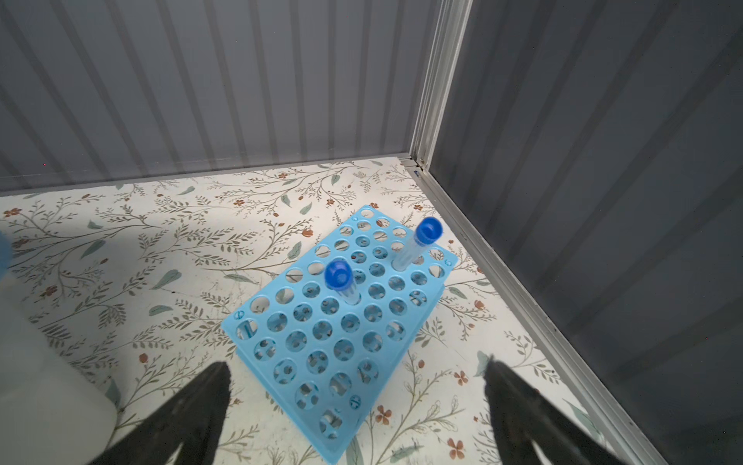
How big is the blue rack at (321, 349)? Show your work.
True size ~ 20.6 cm
Opposite edges: (273, 397), (448, 251)
Size in the image = sqrt((448 - 273)**2 + (397 - 251)**2) = 228 px
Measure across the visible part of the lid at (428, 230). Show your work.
True size ~ 1.8 cm
Opposite edges: (419, 241), (438, 221)
Size in the image = sqrt((438 - 419)**2 + (241 - 221)**2) = 28 px
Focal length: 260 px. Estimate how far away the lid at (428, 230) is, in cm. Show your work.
Depth = focal length * true size / size in the image = 260 * 1.8 / 28 = 16.7 cm
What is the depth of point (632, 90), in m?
0.24
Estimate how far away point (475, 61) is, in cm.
41.4
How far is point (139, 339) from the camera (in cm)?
25.8
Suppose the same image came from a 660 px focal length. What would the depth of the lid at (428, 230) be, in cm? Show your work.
Depth = focal length * true size / size in the image = 660 * 1.8 / 28 = 42.4 cm
